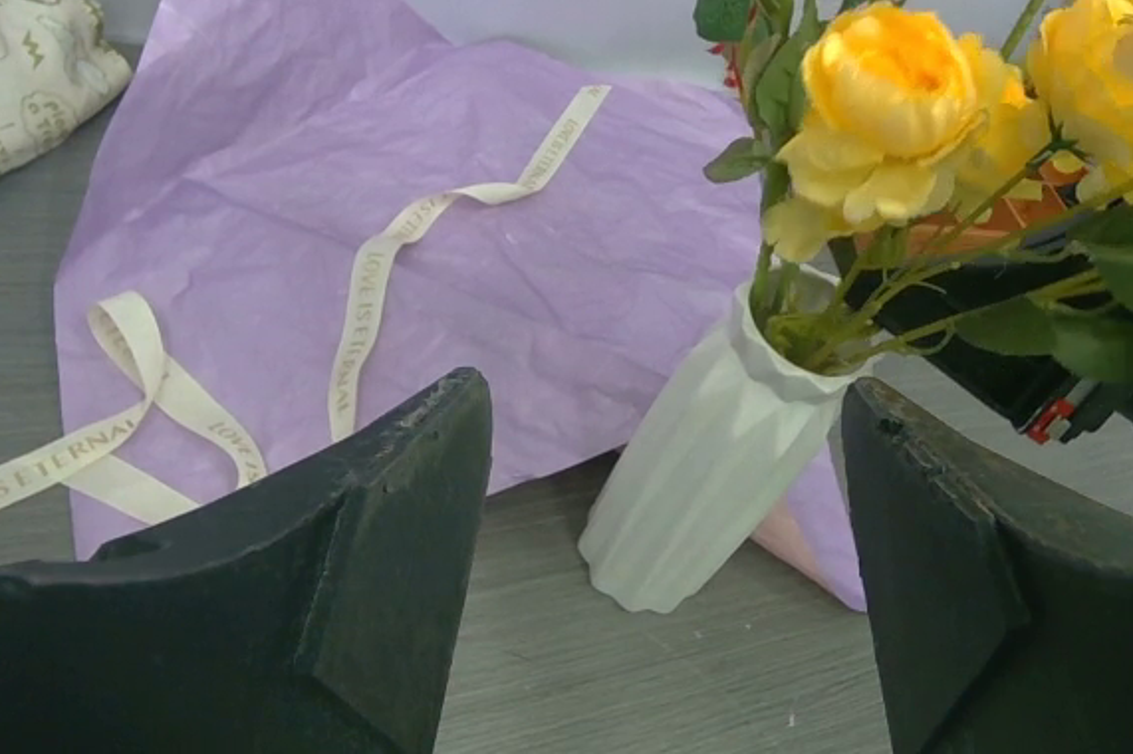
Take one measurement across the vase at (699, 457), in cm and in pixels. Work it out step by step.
True size: about 7.5 cm
Opposite edges: (646, 419), (770, 508)
Size in pixels = sqrt((770 - 646)^2 + (508 - 419)^2) = 153 px
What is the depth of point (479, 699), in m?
0.449
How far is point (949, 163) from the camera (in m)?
0.258
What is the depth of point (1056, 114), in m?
0.222
